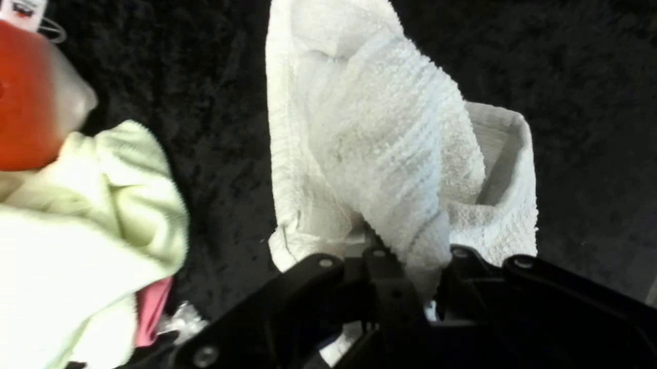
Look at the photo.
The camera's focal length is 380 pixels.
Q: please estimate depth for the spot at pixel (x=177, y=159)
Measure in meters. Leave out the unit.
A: 0.276
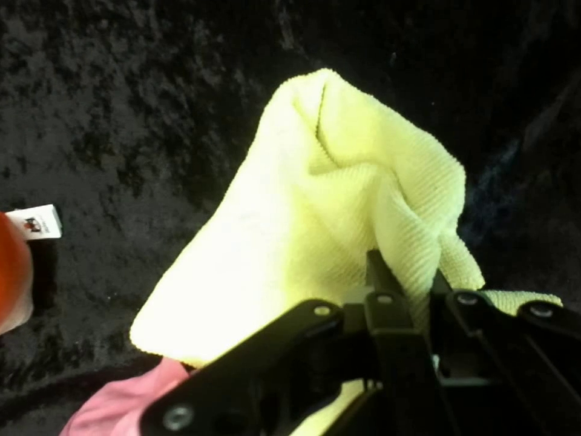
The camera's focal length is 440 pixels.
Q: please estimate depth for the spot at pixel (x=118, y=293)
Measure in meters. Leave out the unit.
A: 0.279
